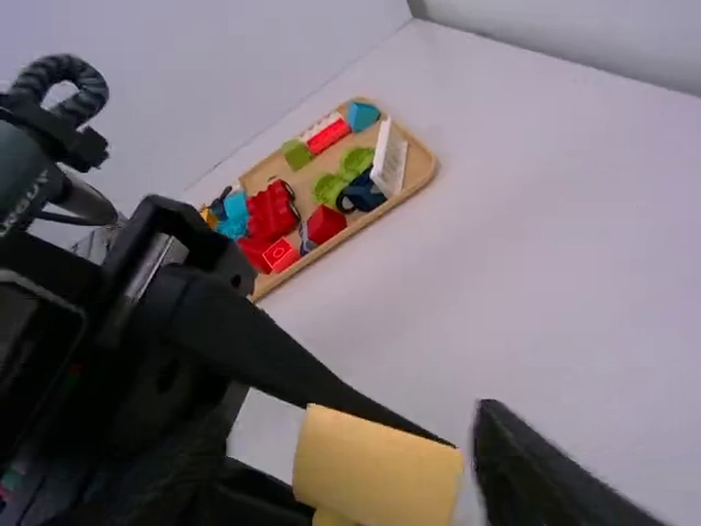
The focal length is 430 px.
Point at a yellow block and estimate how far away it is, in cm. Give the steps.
Position in the image: (380, 476)
Opposite edges: (297, 451), (454, 501)
Apparent size = √((454 - 297)² + (501 - 451)²) = 165 px
Real size ≈ 3.2 cm
Depth = focal length × real size / apparent size = 430 × 3.2 / 165 = 8.3 cm
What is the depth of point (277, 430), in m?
0.358
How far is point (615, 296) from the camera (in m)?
0.290
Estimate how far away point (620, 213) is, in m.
0.326
